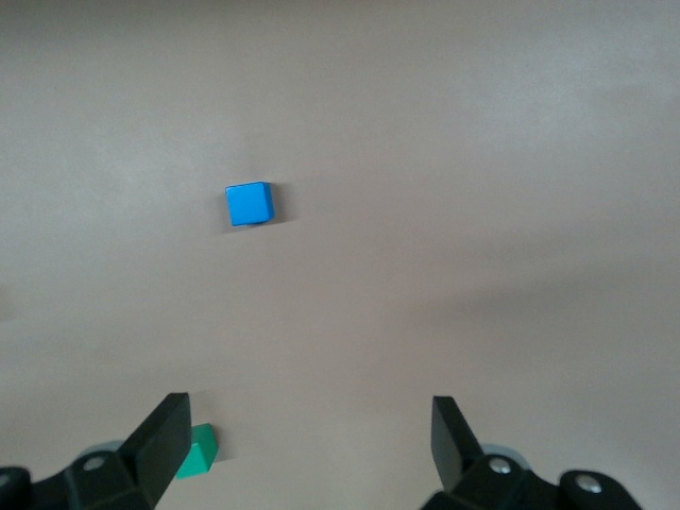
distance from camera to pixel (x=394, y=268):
57.4 centimeters.
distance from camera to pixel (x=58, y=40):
51.4 centimeters.
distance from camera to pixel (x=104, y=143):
53.7 centimeters.
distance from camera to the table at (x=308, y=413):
61.1 centimeters.
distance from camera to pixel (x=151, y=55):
51.9 centimeters.
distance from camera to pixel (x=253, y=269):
57.1 centimeters.
